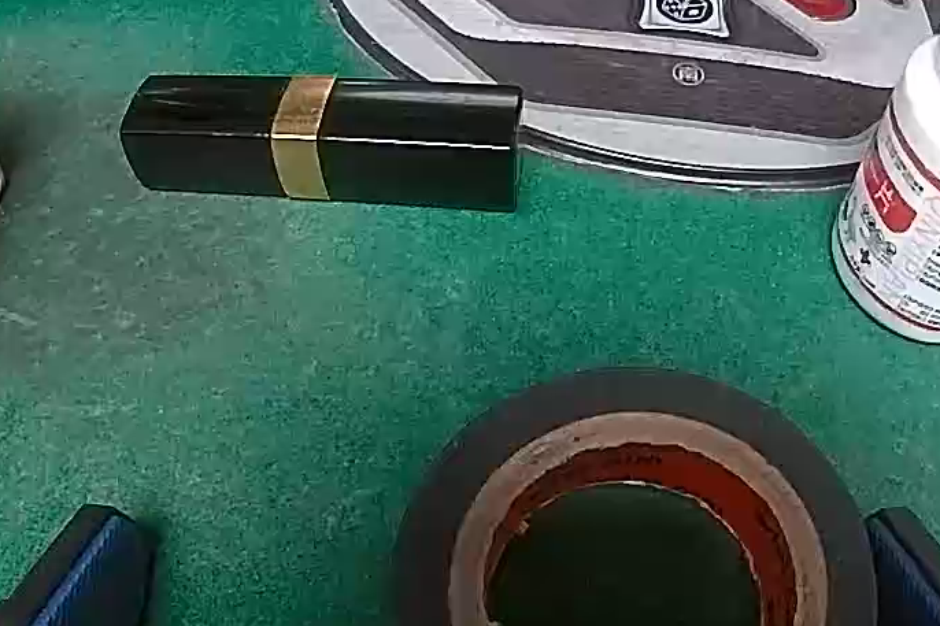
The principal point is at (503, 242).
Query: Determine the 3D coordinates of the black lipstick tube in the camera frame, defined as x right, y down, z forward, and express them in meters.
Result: (-0.029, -0.022, 0.138)
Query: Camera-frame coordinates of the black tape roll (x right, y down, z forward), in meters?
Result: (0.019, 0.045, 0.108)
